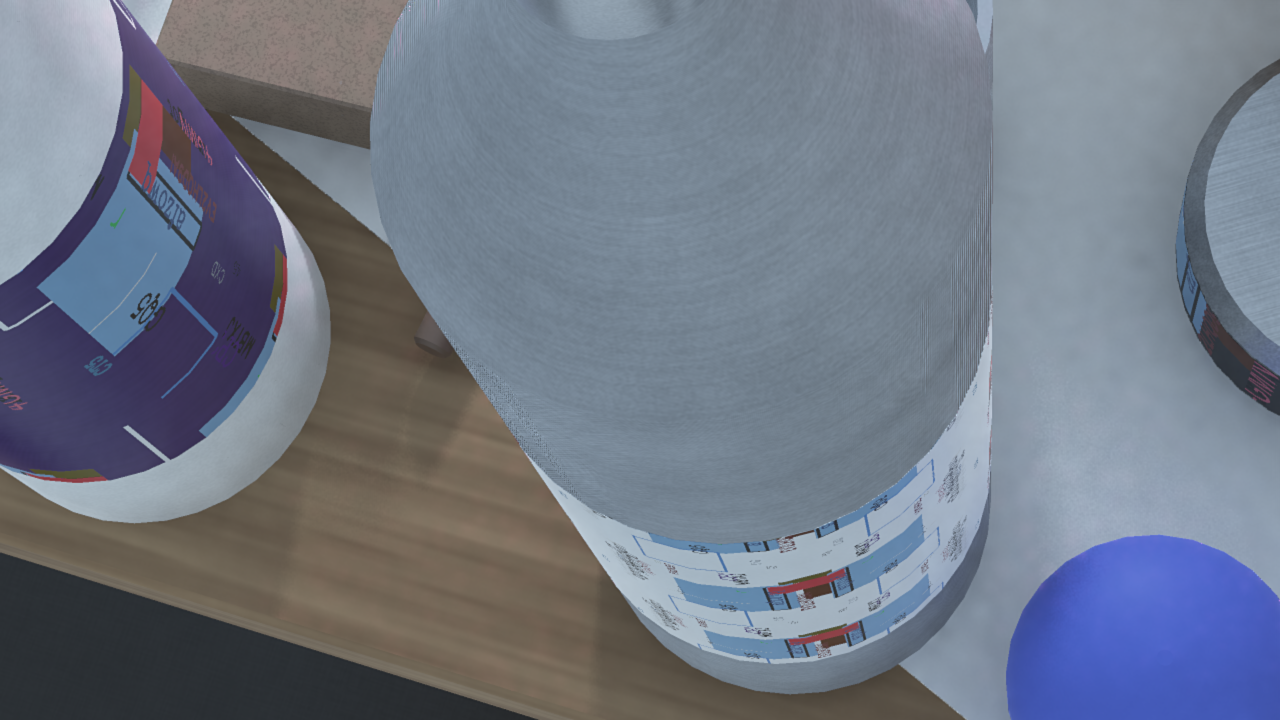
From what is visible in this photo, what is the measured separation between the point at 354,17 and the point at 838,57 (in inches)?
11.49

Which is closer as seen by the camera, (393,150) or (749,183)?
(749,183)

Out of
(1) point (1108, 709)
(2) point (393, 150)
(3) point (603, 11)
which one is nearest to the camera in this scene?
(3) point (603, 11)

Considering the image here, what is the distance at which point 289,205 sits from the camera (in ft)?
2.047

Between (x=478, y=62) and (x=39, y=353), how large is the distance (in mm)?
192

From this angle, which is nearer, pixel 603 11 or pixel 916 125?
pixel 603 11

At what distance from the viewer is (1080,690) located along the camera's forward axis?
20.07 inches

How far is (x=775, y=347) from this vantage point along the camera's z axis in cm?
34.4

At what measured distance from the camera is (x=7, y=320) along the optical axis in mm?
470

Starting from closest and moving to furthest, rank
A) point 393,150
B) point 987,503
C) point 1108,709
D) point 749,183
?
point 749,183
point 393,150
point 1108,709
point 987,503

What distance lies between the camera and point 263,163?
628mm

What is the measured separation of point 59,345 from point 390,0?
0.479ft

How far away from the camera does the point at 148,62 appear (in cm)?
48.7

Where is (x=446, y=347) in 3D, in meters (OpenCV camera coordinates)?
(-0.045, -0.003, 0.598)

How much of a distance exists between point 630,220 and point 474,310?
0.035 m

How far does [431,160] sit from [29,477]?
257 millimetres

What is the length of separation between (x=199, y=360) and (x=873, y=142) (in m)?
0.239

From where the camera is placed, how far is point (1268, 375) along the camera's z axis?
552 mm

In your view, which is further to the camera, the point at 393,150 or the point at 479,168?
the point at 393,150

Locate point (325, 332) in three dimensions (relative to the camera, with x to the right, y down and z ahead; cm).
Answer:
(-7.4, -0.6, 60.8)

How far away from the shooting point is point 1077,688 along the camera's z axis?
51.0 cm

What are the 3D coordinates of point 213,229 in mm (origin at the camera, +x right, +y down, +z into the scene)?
(-86, -26, 521)

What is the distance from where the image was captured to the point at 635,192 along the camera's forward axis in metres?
0.322
